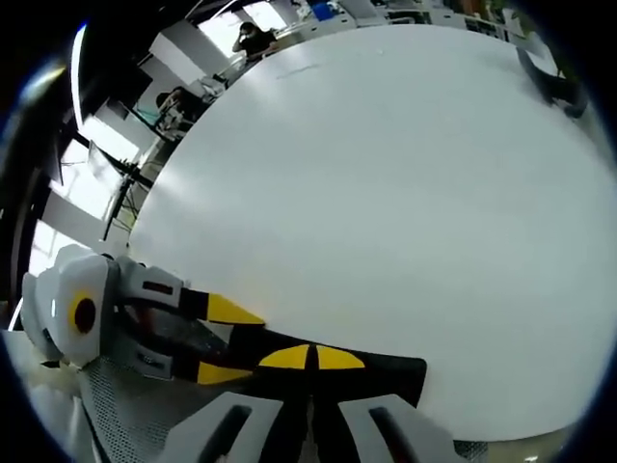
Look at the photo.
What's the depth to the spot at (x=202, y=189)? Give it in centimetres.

I'd estimate 31.2 cm.

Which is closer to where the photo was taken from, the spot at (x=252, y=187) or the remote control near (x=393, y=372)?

That would be the remote control near (x=393, y=372).

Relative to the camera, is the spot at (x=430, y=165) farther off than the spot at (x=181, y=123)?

Nope

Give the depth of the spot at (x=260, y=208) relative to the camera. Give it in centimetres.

The depth is 21.7 cm.

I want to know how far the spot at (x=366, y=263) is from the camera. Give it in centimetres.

Somewhere near 14.4 cm.

